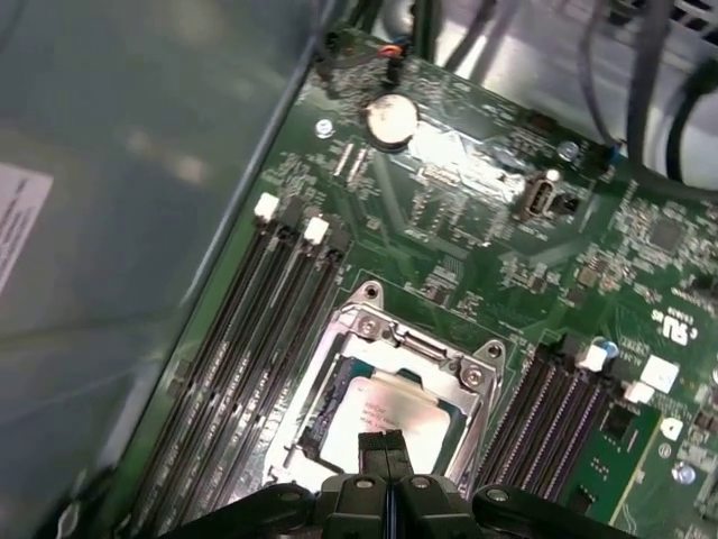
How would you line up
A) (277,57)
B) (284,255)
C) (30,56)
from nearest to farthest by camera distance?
1. (30,56)
2. (277,57)
3. (284,255)

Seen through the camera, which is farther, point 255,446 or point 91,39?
point 255,446

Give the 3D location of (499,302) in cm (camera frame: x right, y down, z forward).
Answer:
(5.9, 1.2, 18.3)

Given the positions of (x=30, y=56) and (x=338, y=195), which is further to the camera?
(x=338, y=195)

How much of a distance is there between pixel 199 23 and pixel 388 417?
143 mm

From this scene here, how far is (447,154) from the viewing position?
18.3cm

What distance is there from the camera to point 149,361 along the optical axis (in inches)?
6.71

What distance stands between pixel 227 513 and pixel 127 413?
0.108 m

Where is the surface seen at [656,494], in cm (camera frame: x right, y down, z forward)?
(12.4, 9.1, 18.2)

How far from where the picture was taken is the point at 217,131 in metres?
0.136

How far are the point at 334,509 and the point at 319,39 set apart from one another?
5.98 inches

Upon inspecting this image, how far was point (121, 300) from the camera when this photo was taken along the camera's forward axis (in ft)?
0.417

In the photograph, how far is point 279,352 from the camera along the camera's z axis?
181mm

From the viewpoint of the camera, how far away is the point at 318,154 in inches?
7.21

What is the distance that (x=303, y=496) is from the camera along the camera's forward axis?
0.105 meters

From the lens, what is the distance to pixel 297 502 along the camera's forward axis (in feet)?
0.336

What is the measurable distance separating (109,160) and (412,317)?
124mm

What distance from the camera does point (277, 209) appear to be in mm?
167

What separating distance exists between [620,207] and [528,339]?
2.64 inches

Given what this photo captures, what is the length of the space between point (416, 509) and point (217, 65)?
0.394 ft

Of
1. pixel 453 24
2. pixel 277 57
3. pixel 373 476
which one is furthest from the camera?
pixel 453 24

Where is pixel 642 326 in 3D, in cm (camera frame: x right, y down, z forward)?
(11.8, 2.2, 18.2)
